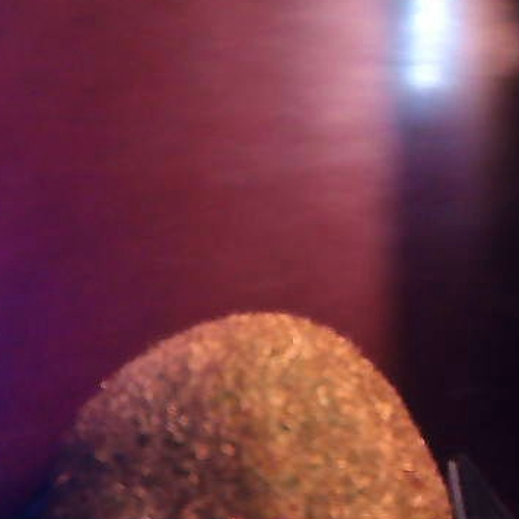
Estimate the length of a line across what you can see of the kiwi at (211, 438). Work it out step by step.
True size ≈ 4.5 cm
Edge pixels: (66, 438), (422, 438)
Size in the image = 422 - 66 = 356 px
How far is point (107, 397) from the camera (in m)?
0.083
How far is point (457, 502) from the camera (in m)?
0.091
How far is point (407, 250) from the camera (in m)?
0.144
